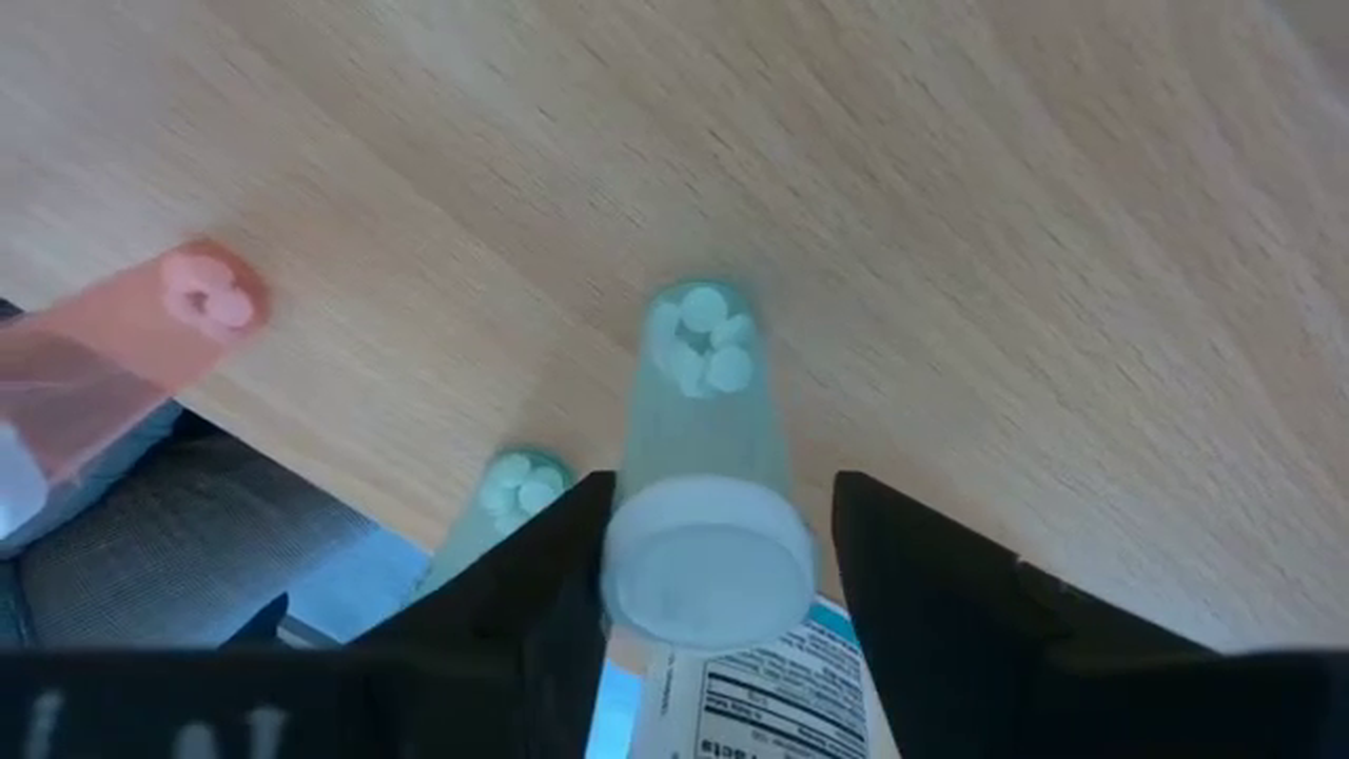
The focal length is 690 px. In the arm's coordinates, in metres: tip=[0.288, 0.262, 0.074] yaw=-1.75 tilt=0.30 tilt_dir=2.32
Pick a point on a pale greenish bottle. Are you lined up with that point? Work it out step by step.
Pale greenish bottle: pixel (702, 452)
Where the gripper would land: (740, 493)
Offset right in the picture ≈ -0.005 m
Offset up in the picture ≈ 0.020 m
Picture right, in the arm's axes = (cos(yaw), sin(yaw)) = (cos(-1.75), sin(-1.75)) = (-0.178, -0.984)
Picture up, in the arm's axes = (-sin(yaw), cos(yaw)) = (0.984, -0.178)
Move = offset right × picture right + offset up × picture up = -0.005 × (-0.178, -0.984) + 0.020 × (0.984, -0.178) = (0.021, 0.001) m
New position = tip + move = (0.288, 0.262) + (0.021, 0.001) = (0.309, 0.263) m
Distance to move = √(0.021² + 0.001²) = 0.021 m
Lined up (within 0.02 m)? 0.021 ≥ 0.02, so no
